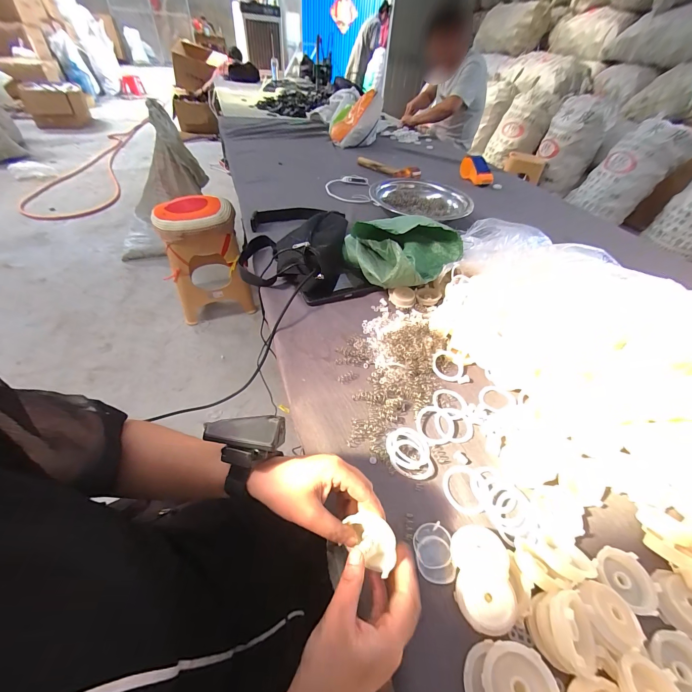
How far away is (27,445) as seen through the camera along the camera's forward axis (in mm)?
220

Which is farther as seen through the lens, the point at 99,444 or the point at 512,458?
the point at 512,458

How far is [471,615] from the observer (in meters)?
0.282

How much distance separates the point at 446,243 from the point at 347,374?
384 millimetres

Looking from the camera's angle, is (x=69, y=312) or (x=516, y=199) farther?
(x=69, y=312)

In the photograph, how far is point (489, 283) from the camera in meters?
0.598

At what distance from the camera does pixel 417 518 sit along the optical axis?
0.338 meters

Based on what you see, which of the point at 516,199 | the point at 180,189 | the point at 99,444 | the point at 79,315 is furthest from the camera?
the point at 180,189

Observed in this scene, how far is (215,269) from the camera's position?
5.664ft

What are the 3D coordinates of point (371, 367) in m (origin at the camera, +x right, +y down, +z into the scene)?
(0.042, 0.037, 0.505)

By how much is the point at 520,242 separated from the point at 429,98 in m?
2.103

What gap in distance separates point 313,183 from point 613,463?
1.129 meters

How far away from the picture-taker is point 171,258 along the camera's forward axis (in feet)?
4.245

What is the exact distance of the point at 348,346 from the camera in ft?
1.728

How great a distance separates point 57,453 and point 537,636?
43.6cm

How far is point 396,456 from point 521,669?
200mm

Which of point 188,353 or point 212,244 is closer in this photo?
point 212,244

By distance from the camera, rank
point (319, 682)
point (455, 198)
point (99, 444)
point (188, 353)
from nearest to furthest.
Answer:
point (319, 682) < point (99, 444) < point (455, 198) < point (188, 353)

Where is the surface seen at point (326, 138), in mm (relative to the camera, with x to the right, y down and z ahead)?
(-102, -1090, 1572)

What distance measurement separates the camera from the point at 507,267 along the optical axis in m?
0.596

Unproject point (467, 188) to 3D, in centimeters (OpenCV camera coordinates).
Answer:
(49.7, -64.5, 122.6)

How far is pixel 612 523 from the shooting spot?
1.168 ft

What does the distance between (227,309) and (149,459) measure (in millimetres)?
1355
